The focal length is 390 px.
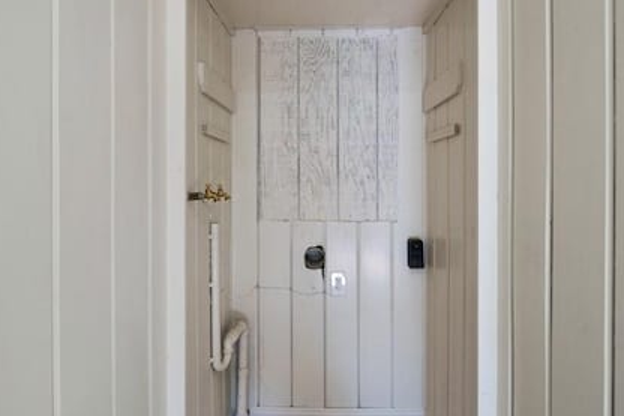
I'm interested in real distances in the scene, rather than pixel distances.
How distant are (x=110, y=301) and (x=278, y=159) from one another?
1254 mm

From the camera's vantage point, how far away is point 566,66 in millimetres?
790

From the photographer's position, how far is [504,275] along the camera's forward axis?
1.09 meters

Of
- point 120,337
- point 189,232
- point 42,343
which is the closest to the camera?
point 42,343

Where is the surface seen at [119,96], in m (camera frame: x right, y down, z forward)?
(-0.44, -0.26, 0.90)

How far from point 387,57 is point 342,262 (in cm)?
108

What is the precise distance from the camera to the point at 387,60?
198 cm

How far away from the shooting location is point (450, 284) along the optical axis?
1.60m

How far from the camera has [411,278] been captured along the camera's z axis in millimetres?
2040

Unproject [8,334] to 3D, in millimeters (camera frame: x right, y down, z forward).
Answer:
(-455, 187, 619)

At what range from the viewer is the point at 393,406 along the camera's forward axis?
207 cm

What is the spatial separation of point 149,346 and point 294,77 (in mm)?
1430

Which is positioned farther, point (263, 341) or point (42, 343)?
point (263, 341)

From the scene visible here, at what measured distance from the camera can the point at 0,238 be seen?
596mm

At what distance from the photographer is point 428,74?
190 cm

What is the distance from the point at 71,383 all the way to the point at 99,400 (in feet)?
0.41

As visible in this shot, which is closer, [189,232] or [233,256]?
[189,232]

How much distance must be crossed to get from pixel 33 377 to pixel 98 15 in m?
0.69

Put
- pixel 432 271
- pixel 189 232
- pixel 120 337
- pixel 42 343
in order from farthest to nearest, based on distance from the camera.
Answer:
pixel 432 271 → pixel 189 232 → pixel 120 337 → pixel 42 343

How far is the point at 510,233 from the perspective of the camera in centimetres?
106

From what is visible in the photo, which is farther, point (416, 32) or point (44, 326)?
point (416, 32)

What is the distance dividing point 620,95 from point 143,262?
3.61 ft

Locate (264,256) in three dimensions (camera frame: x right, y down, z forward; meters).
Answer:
(-0.24, 0.24, 2.08)
